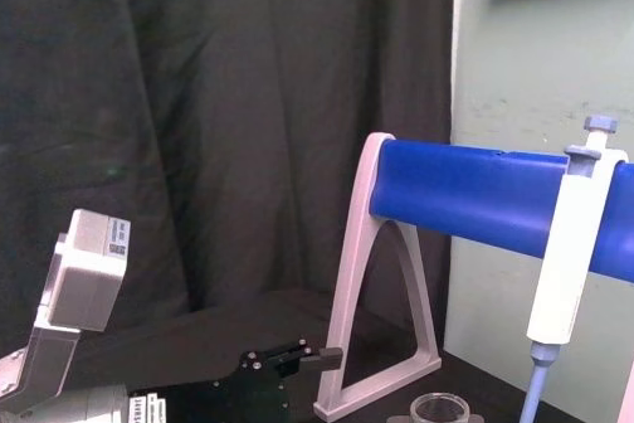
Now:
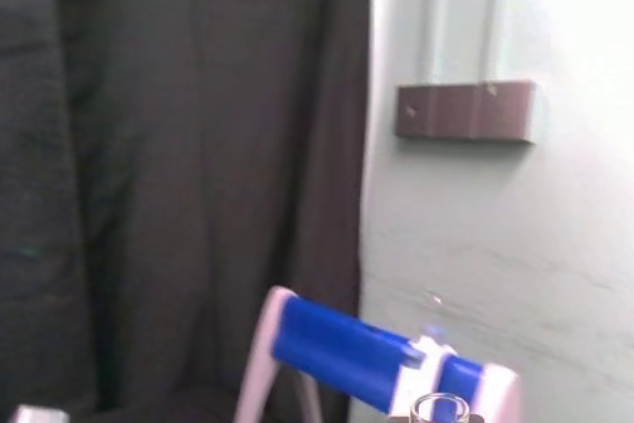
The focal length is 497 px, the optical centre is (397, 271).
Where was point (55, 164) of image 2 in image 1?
[112, 26]
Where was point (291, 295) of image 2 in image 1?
[389, 138]
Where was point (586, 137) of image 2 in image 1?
out of view
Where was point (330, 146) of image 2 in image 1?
[411, 5]
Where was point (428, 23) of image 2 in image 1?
out of view
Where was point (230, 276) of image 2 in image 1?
[311, 164]
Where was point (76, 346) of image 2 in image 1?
[159, 240]
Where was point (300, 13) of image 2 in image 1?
out of view
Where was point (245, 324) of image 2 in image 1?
[331, 219]
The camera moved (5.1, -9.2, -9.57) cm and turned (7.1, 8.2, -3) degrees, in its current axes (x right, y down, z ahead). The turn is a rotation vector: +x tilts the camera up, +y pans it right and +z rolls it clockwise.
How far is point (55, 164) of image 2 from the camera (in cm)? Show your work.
In image 1: (112, 26)
Lens distortion: small
Corrected for the turn = (112, 26) rotated by (-7.1, -8.2, 3) degrees = (41, 63)
Disparity in y = 63 - 164 = -101 px
Pixels from centre = 63 - 271 = -208 px
Depth = (focal length · move down - pixels from centre · move ahead) / disparity = (497 · (-9.2) - (-208) · (-9.57)) / (-101) = (-4572.4 - 1990.56) / (-101) = -6562.96 / (-101) = 65.0 cm
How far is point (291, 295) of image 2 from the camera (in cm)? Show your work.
In image 1: (389, 138)
Lens distortion: small
Corrected for the turn = (389, 138) rotated by (-7.1, -8.2, 3) degrees = (324, 199)
Disparity in y = 199 - 295 = -96 px
Pixels from centre = 199 - 271 = -72 px
Depth = (focal length · move down - pixels from centre · move ahead) / disparity = (497 · (-9.2) - (-72) · (-9.57)) / (-96) = (-4572.4 - 689.04) / (-96) = -5261.44 / (-96) = 54.8 cm
